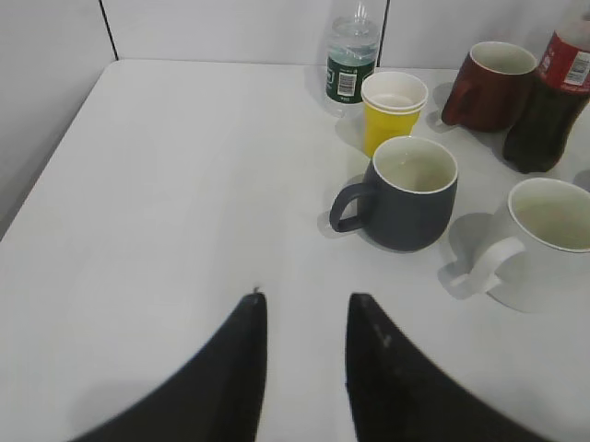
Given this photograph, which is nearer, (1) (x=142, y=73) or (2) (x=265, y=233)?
(2) (x=265, y=233)

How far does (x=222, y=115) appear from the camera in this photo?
58.8cm

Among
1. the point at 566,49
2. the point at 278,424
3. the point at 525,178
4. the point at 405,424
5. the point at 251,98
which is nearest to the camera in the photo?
the point at 405,424

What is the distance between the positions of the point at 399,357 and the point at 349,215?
15.12 inches

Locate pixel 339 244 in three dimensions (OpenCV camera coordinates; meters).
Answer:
(0.044, 0.038, 0.447)

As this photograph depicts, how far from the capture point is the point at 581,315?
399 mm

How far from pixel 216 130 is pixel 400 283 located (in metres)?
0.30

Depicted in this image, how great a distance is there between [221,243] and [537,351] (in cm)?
29.2

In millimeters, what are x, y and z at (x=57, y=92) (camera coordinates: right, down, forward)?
(-307, -146, 591)

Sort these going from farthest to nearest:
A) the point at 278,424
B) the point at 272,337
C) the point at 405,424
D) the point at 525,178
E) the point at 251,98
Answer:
the point at 251,98 → the point at 525,178 → the point at 272,337 → the point at 278,424 → the point at 405,424

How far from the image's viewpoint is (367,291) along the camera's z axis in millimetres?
411

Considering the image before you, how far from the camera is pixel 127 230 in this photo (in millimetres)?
454

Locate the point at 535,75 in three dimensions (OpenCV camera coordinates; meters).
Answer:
(0.245, -0.134, 0.468)

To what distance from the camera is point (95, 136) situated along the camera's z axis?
55.2cm

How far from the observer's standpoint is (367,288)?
413 mm

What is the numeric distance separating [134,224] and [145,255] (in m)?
0.04

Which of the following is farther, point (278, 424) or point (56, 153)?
point (56, 153)

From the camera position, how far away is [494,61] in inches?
22.58

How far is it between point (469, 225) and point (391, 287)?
12.0 cm

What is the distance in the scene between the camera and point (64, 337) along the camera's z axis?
37.5 centimetres

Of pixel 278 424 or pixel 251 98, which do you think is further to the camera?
pixel 251 98

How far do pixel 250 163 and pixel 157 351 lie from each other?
0.24 meters

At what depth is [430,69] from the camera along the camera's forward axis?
682 mm
